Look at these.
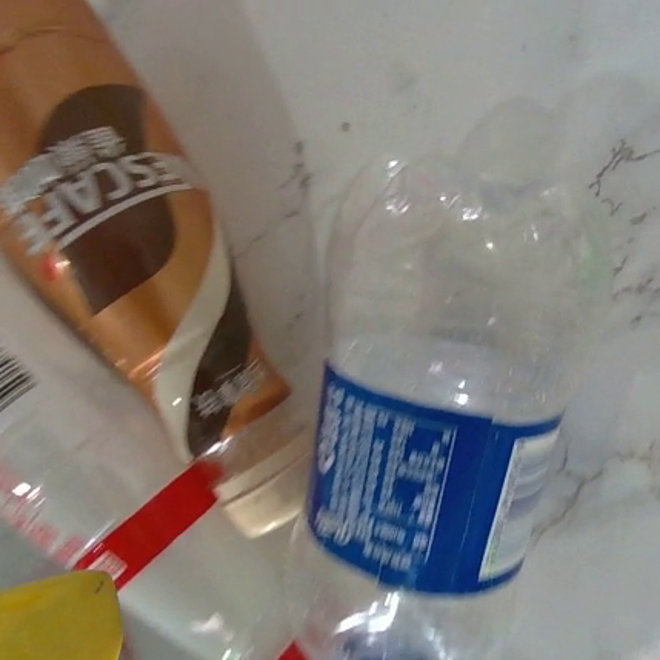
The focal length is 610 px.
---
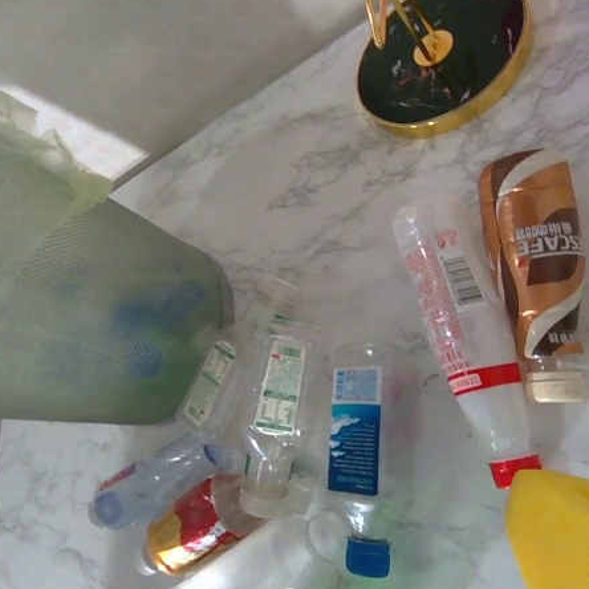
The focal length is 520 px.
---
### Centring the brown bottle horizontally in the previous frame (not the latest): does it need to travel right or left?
Right.

